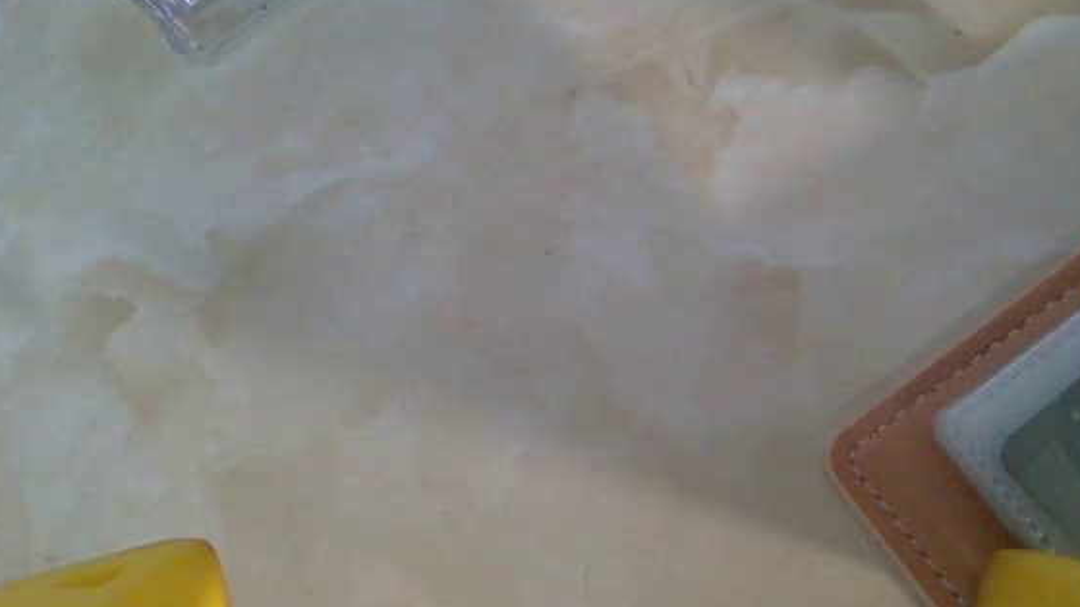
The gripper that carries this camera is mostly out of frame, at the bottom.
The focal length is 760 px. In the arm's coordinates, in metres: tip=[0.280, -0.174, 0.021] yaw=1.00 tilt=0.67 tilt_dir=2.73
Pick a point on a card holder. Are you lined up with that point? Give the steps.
Card holder: pixel (939, 522)
Spot straight below the gripper: (610, 572)
Error right in the picture ≈ 0.043 m
Error up in the picture ≈ 0.007 m
Picture right, in the arm's axes = (cos(yaw), sin(yaw)) = (cos(1.00), sin(1.00)) = (0.540, 0.841)
Picture up, in the arm's axes = (-sin(yaw), cos(yaw)) = (-0.841, 0.540)
Move = error right * picture right + error up * picture up = 0.043 * (0.540, 0.841) + 0.007 * (-0.841, 0.540) = (0.017, 0.040) m
Goal = tip + move = (0.280, -0.174) + (0.017, 0.040) = (0.297, -0.134) m
Length of the move = sqrt(0.017^2 + 0.040^2) = 0.043 m
Lined up (within 0.02 m)? 0.043 >= 0.02, so no
